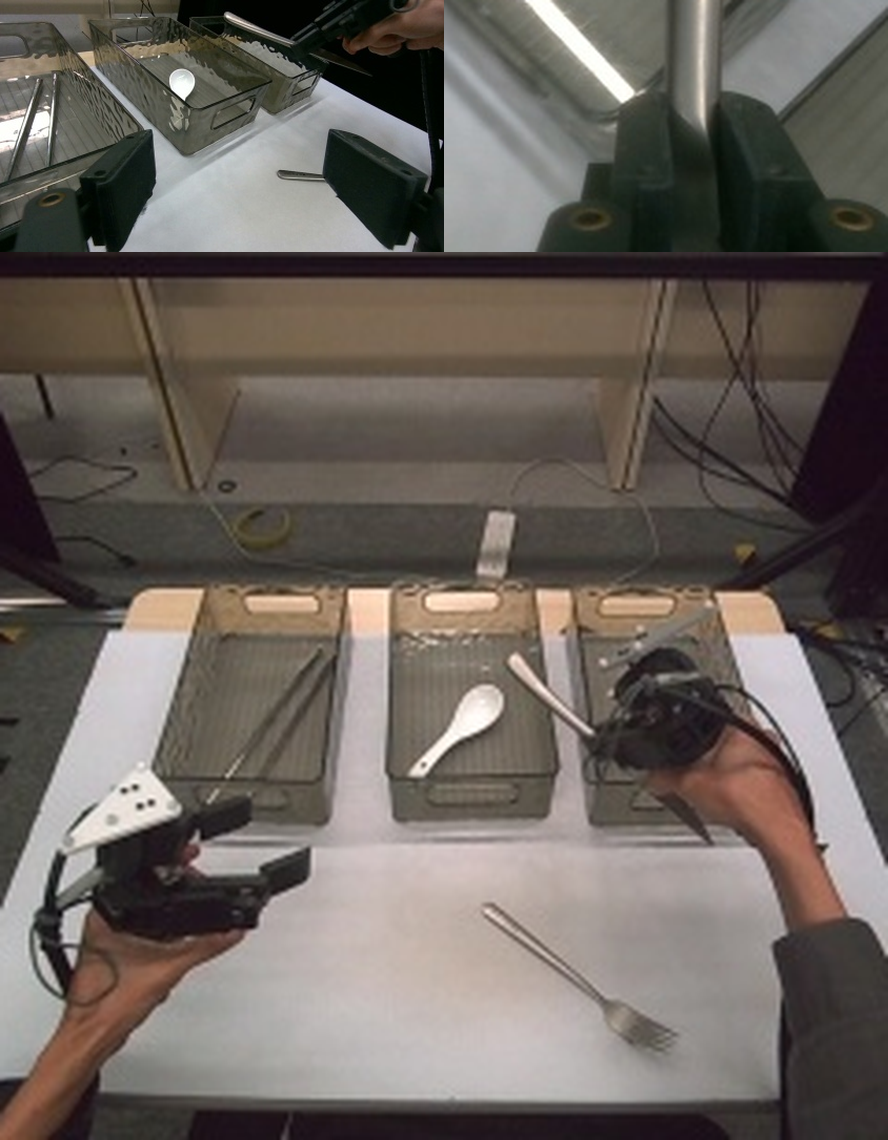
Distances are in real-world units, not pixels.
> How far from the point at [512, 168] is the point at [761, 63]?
12.3 cm
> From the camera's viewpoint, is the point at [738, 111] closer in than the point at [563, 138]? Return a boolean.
true
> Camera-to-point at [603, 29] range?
24.2 cm
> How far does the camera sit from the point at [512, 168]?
22.3 cm
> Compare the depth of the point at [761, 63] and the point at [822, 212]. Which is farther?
the point at [761, 63]
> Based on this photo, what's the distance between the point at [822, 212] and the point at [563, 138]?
17.2 cm
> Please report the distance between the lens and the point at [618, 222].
6.6 cm
